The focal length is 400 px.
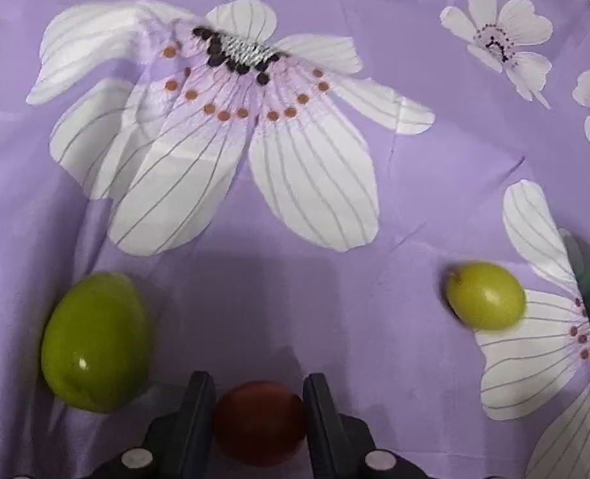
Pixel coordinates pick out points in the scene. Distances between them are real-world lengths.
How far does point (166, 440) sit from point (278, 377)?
0.063 meters

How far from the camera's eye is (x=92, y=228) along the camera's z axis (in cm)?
12.8

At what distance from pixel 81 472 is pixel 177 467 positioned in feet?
0.168

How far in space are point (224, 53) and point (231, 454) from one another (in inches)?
7.06

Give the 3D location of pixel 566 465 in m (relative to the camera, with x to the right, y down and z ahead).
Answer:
(0.148, 0.112, 0.146)

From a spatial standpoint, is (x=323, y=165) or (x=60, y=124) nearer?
(x=60, y=124)

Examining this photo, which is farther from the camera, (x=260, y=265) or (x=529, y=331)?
(x=529, y=331)

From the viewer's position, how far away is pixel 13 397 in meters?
0.075

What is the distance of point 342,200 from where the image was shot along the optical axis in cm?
19.8

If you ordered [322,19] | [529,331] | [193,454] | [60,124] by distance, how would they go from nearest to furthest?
[193,454] → [60,124] → [529,331] → [322,19]

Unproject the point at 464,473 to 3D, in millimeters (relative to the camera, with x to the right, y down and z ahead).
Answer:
(80, 102, 143)

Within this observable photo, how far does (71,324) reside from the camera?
0.091m

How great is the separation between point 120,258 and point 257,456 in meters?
0.085

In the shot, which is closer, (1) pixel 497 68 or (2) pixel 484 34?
(1) pixel 497 68

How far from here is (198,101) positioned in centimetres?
18.1

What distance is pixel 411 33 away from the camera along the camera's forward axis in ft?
1.233

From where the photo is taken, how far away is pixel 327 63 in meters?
0.260

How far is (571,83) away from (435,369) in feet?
2.262

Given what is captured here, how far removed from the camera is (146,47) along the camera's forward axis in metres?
0.168

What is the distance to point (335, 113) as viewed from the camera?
8.10 inches

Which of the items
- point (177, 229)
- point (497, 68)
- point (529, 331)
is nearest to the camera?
point (177, 229)

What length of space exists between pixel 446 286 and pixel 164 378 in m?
0.141

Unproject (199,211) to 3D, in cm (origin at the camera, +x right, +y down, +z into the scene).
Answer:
(-3.9, -1.2, 16.1)
